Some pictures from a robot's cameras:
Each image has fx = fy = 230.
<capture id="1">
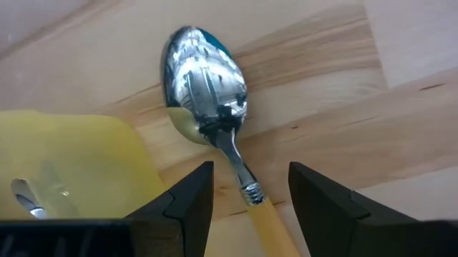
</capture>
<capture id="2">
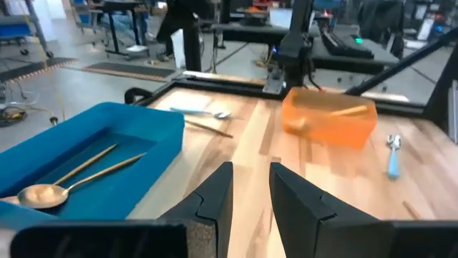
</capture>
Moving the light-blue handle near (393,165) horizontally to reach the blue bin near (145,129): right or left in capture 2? left
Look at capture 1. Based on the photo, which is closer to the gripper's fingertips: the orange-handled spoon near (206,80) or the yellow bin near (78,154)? orange-handled spoon
